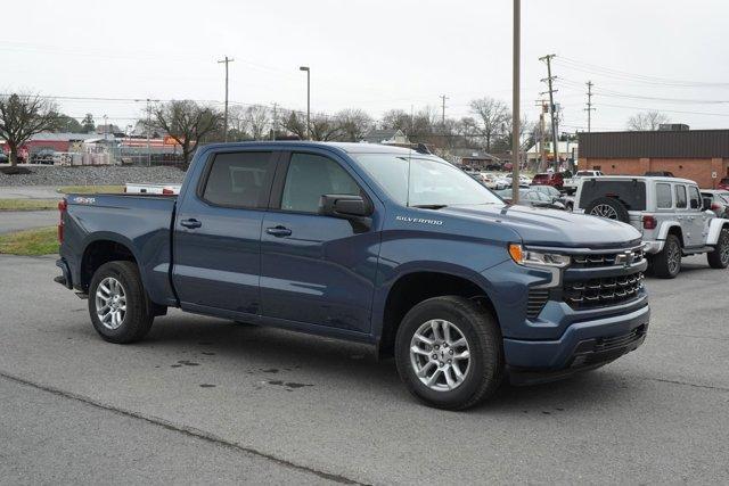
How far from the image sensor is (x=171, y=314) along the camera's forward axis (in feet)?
32.2

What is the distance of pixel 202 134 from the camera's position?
74688 millimetres

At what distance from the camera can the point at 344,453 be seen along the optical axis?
4.81 meters

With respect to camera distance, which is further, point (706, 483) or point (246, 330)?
point (246, 330)

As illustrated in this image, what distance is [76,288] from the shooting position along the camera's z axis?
27.6 feet

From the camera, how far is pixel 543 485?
4.34m

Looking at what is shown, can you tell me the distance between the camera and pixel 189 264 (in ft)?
23.8

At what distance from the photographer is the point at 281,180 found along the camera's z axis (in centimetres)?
684

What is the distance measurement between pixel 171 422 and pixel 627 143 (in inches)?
2611

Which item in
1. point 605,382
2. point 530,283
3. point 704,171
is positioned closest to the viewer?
point 530,283

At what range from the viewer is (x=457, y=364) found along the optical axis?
18.7 feet

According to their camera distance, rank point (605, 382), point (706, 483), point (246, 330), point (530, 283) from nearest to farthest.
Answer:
point (706, 483), point (530, 283), point (605, 382), point (246, 330)

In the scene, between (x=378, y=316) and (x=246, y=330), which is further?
(x=246, y=330)

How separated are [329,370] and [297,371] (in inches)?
11.1

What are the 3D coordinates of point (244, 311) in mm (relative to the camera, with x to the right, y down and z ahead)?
(-1023, 582, 6895)

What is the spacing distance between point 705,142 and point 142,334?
205 ft

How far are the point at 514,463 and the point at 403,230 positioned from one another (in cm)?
196

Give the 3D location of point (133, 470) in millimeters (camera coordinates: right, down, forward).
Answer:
(-1284, 1268, 4508)

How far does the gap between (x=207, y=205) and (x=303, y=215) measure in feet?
3.80

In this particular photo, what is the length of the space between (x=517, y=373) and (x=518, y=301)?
21.4 inches

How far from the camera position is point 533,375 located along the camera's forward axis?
18.3 ft

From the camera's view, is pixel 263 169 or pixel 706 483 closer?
pixel 706 483

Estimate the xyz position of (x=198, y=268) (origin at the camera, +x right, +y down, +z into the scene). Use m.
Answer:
(-1.47, 0.22, 7.18)
